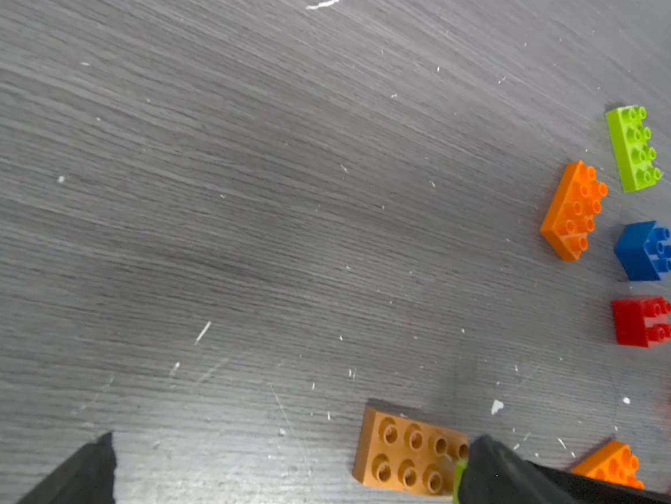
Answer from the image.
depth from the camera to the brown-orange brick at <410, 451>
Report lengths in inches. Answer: About 7.9 inches
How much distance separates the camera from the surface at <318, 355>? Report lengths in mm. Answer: About 189 millimeters
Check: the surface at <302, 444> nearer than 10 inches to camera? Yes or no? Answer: Yes
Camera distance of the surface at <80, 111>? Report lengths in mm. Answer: About 143 millimeters
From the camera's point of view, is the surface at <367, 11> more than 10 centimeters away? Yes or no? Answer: Yes
